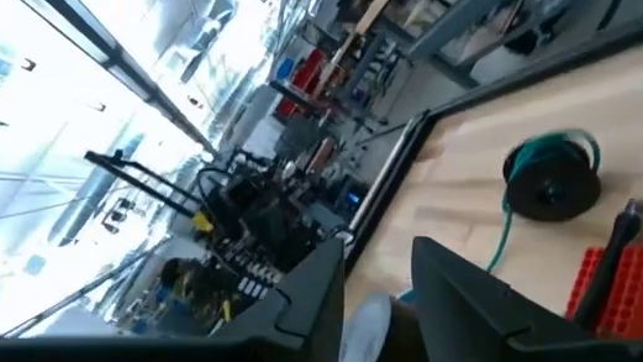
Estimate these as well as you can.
Q1. How far back from the lens is the spot at pixel <182, 42>?
a) 486.0cm
b) 46.8cm
c) 222.8cm
d) 102.1cm
A1. a) 486.0cm

Q2. Quick check: how far is the spot at pixel <594, 219> from the spot at pixel <286, 304>?
a) 31.4cm
b) 60.7cm
c) 16.2cm
d) 117.6cm
A2. a) 31.4cm

Q3. What is the depth value of the spot at pixel <4, 189>?
a) 1598.1cm
b) 184.8cm
c) 379.4cm
d) 778.7cm
A3. c) 379.4cm

